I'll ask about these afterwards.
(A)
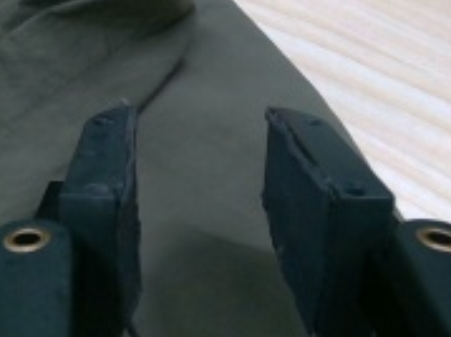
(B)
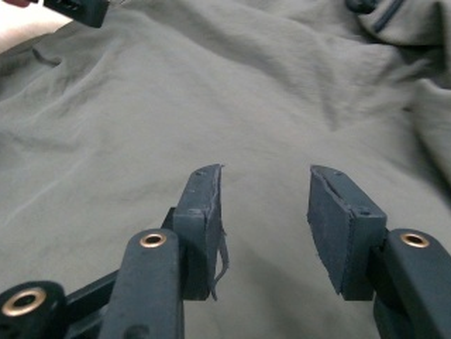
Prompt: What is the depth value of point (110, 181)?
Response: 17.6 centimeters

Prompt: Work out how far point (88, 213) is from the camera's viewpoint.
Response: 16.5 centimeters

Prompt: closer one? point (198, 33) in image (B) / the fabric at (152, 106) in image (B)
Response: the fabric at (152, 106) in image (B)

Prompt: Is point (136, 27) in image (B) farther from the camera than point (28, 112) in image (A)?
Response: yes

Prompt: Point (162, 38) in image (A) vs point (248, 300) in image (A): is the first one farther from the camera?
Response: yes

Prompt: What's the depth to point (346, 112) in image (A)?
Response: 20.0 centimeters

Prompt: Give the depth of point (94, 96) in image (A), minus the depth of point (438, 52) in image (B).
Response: -2.6 centimeters

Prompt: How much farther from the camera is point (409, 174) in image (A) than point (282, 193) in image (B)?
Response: 3.1 centimeters

